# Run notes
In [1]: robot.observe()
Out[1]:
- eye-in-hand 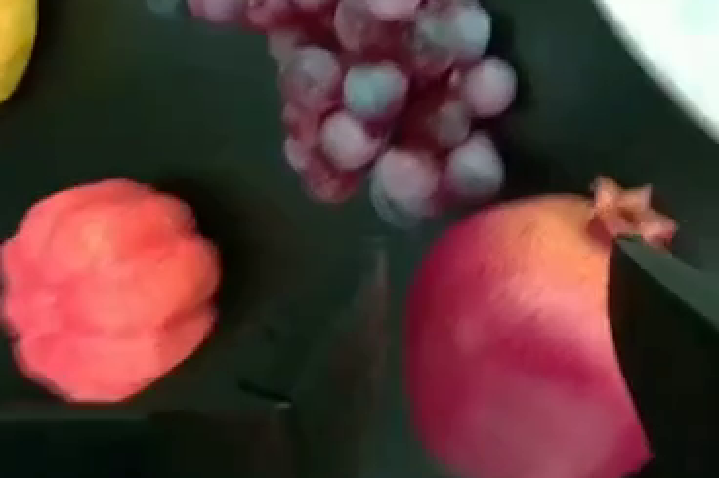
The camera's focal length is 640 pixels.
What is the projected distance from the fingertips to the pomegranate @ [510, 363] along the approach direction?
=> about 23 millimeters
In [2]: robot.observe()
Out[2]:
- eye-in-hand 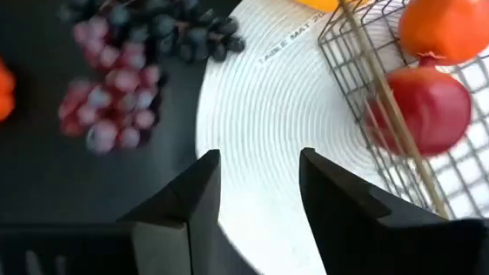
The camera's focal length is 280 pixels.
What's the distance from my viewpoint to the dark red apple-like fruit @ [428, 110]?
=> about 216 millimeters
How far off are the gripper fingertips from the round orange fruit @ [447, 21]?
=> about 225 millimeters
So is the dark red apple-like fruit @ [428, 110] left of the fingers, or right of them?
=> right
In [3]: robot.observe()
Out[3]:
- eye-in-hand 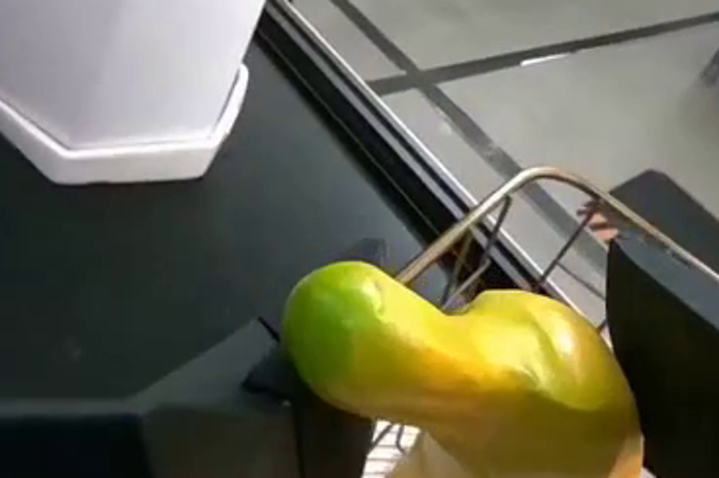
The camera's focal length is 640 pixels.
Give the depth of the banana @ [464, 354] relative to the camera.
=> about 69 millimeters
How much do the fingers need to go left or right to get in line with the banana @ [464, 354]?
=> left: 9 millimeters
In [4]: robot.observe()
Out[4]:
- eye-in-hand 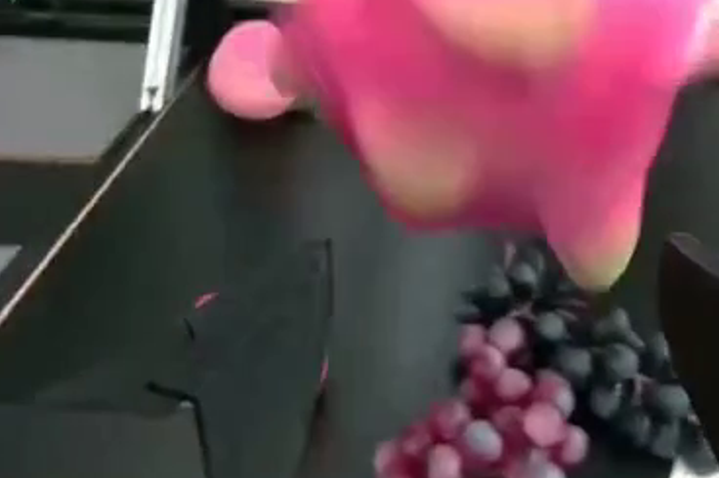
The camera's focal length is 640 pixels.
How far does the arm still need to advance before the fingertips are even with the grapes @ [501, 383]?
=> about 145 millimeters
